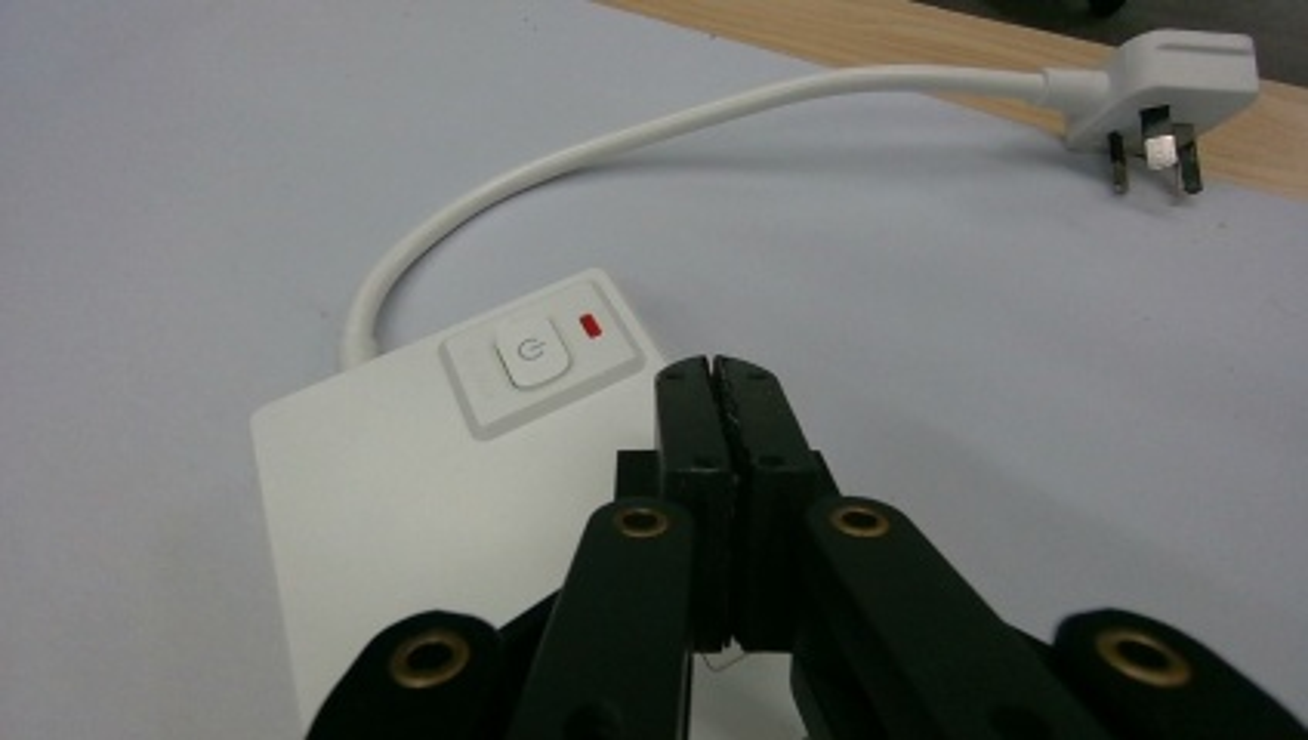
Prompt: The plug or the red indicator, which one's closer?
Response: red indicator

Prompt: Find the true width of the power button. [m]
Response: 0.013

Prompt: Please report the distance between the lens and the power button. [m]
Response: 0.141

